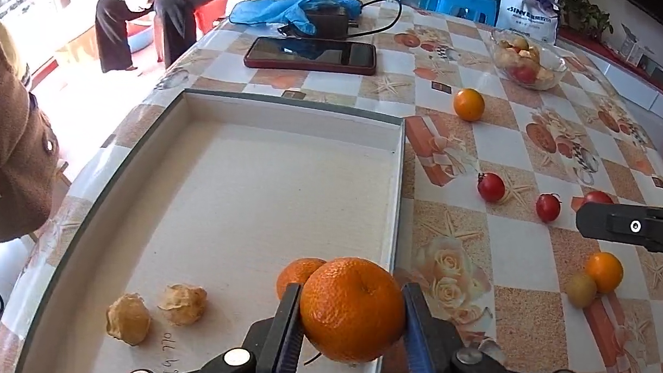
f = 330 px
[request] The tray and the tangerine: which one is nearer to the camera? Reply in plain English.
[reply] The tangerine, it seems.
[request] Before the grasp: does the tangerine fit within a 7 centimeters grip aperture?
[reply] yes
[request] how far is the tangerine at [351, 309] from the tray at [250, 175] in real life
Reply in plain English.
[reply] Approximately 18.8 centimeters.
